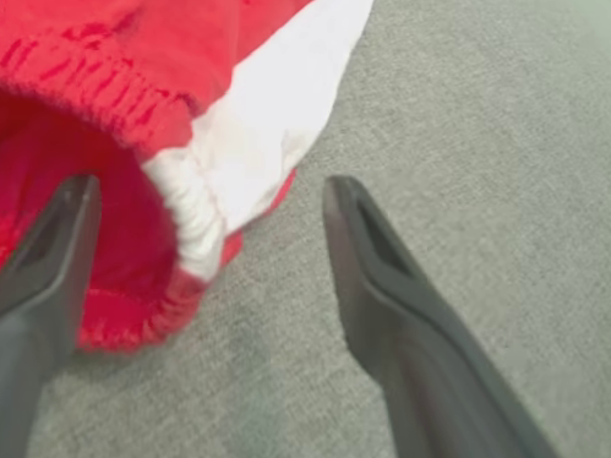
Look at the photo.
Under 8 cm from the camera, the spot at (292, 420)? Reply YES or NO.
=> NO
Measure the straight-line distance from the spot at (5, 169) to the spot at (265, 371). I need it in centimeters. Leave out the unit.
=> 7.0
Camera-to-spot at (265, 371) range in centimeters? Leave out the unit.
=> 13.5
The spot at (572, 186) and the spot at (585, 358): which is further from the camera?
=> spot at (572, 186)
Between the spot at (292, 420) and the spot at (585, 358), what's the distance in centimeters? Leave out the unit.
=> 12.6
